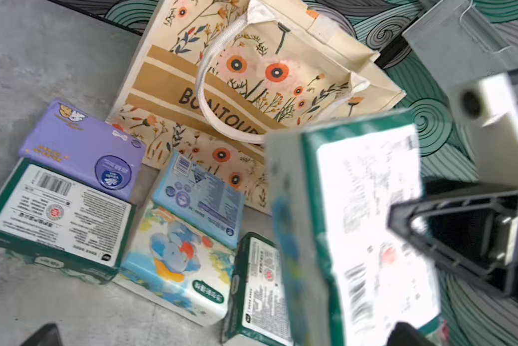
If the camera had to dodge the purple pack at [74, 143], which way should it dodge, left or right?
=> Right
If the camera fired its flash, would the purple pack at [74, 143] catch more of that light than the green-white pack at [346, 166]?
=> No
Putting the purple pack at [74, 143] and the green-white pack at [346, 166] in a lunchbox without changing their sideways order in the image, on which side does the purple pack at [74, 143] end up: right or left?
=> Left
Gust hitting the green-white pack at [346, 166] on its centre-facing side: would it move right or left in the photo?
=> Right
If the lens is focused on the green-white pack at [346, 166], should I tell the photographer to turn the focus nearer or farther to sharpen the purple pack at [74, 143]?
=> Farther
